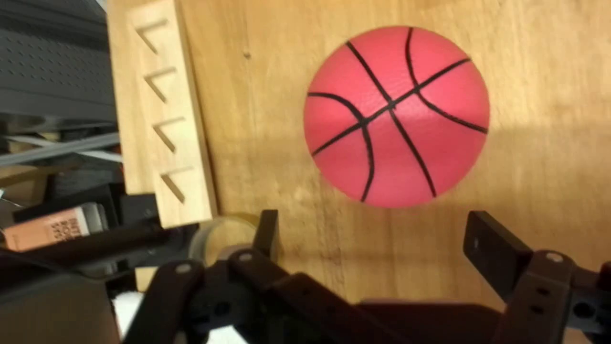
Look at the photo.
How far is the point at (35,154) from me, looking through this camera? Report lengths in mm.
1264 mm.

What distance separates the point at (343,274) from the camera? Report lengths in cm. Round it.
31 cm.

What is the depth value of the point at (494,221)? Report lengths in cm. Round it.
14 cm.

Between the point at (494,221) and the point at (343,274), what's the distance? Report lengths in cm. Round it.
19 cm.

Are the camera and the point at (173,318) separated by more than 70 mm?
Yes.

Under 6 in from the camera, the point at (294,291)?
Yes.

